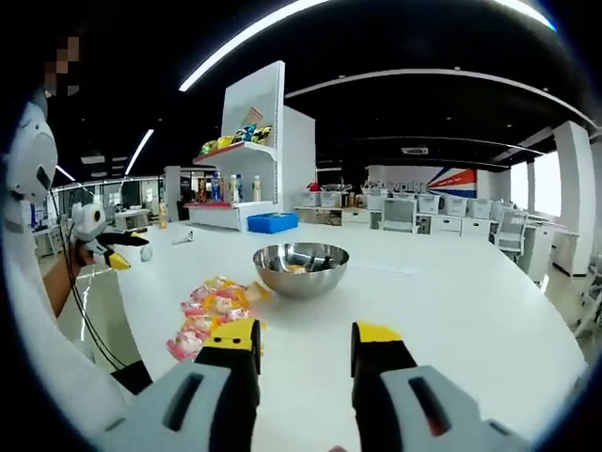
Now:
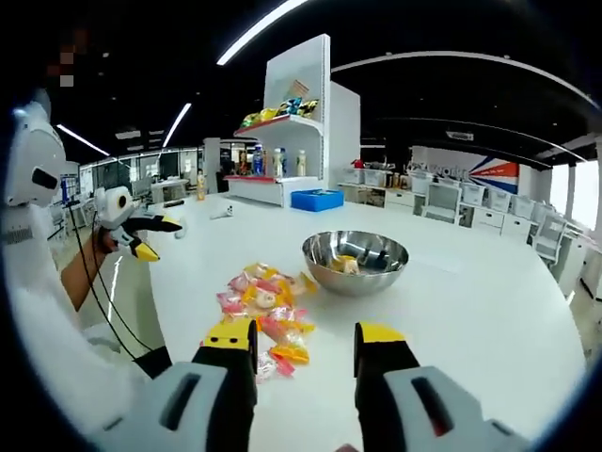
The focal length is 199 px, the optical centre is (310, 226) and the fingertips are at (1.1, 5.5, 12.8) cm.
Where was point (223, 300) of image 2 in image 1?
[186, 306]
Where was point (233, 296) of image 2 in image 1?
[194, 302]
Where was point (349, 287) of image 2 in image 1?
[297, 288]
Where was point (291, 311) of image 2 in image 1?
[246, 312]
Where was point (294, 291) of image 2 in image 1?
[249, 297]
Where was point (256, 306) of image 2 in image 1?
[215, 311]
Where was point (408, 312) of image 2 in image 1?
[364, 312]
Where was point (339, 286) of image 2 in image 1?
[288, 288]
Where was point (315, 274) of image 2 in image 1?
[267, 281]
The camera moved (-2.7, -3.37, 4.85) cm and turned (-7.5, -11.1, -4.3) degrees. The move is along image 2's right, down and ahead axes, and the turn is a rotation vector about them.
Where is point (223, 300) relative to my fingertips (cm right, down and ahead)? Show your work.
Same point in image 1: (186, 306)
Lens distortion: too large to triangulate
Depth by eye ≈ 31.1 cm
Right of the camera ≈ -15.4 cm
Down from the camera ≈ 13.1 cm
From the fingertips = (right, down, depth) - fingertips = (-15.4, 13.1, 31.1) - (1.1, 5.5, 12.8) = (-16.5, 7.6, 18.3) cm
Between the fingers? no
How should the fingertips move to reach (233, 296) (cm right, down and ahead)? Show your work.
Same point in image 1: (194, 302)
Lens distortion: too large to triangulate
Depth by eye ≈ 31.4 cm
Right of the camera ≈ -13.4 cm
Down from the camera ≈ 12.1 cm
From the fingertips = (right, down, depth) - fingertips = (-13.4, 12.1, 31.4) - (1.1, 5.5, 12.8) = (-14.5, 6.6, 18.6) cm
Between the fingers? no
